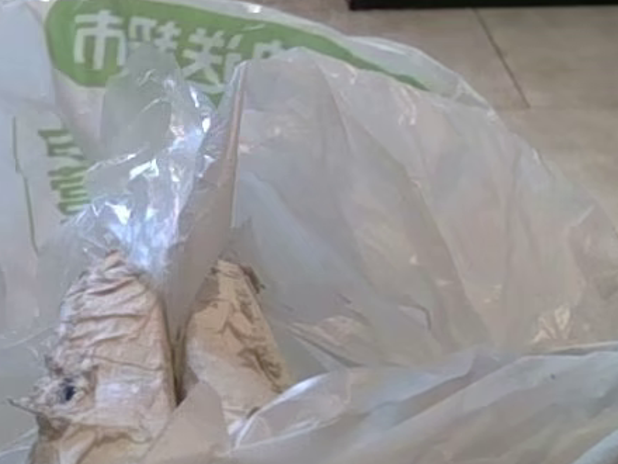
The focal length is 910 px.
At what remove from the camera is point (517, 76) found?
1699mm

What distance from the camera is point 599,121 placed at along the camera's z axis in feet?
5.236

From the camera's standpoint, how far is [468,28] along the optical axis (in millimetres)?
1824

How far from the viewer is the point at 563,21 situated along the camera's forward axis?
1879 mm

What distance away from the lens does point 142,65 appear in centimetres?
19.7

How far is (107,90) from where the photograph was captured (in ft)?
0.644
